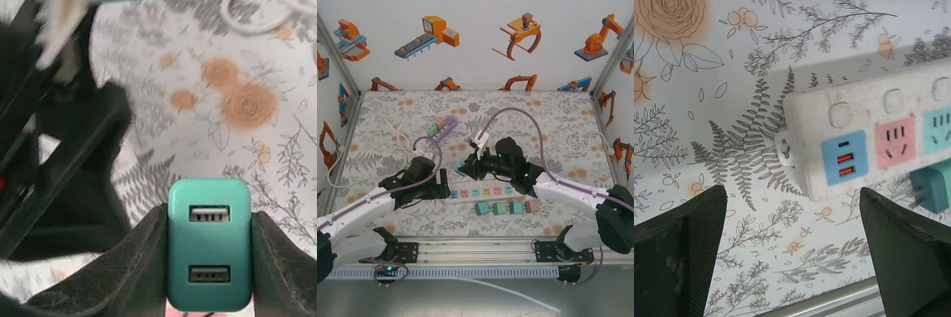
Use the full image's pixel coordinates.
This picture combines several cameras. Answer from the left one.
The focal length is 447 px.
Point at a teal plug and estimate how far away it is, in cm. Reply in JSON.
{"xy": [207, 243], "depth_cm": 13.3}
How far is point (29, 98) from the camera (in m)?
0.182
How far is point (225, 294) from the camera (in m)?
0.132
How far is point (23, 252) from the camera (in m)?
0.212
